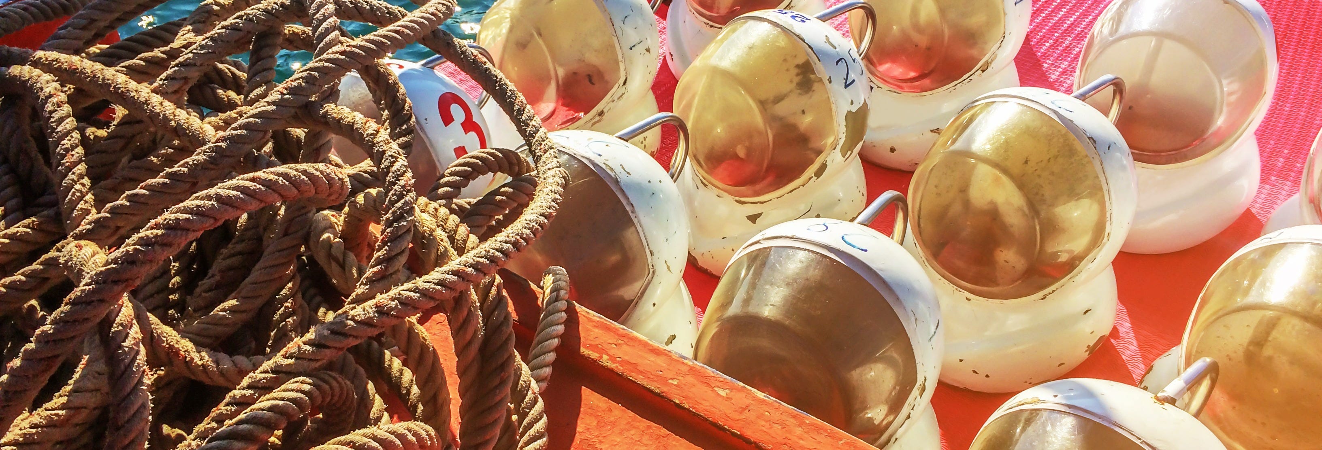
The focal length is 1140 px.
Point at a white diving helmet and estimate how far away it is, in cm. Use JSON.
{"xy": [1022, 232], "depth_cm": 161.0}
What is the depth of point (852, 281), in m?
1.348
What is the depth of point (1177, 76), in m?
1.939
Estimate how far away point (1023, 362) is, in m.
1.742
